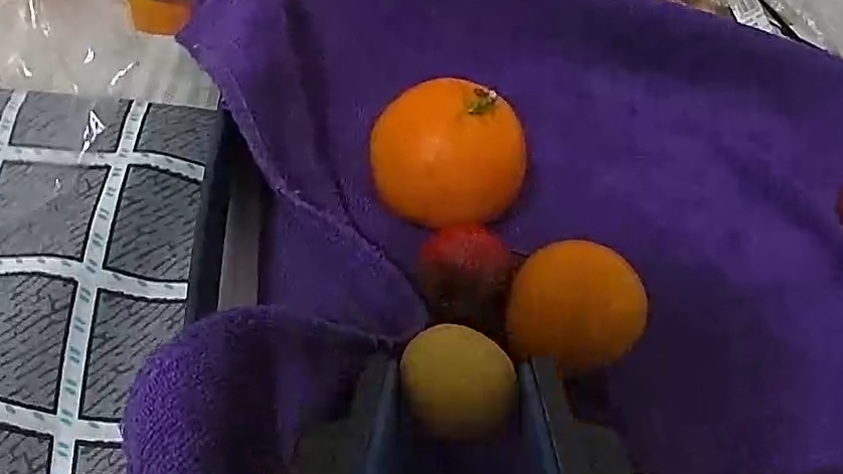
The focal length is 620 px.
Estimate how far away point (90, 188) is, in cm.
15.1
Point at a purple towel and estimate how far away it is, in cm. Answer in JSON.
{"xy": [668, 144], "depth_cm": 23.3}
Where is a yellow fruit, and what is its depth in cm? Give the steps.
Position in the image: (456, 381)
Edge pixels: (447, 324), (472, 438)
Apparent size = √((472 − 447)² + (438 − 324)²) = 117 px
Real size ≈ 2.3 cm
Distance from the camera = focal length × real size ÷ apparent size = 620 × 2.3 ÷ 117 = 12.2 cm
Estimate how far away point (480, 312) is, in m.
0.15
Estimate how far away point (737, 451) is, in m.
0.15
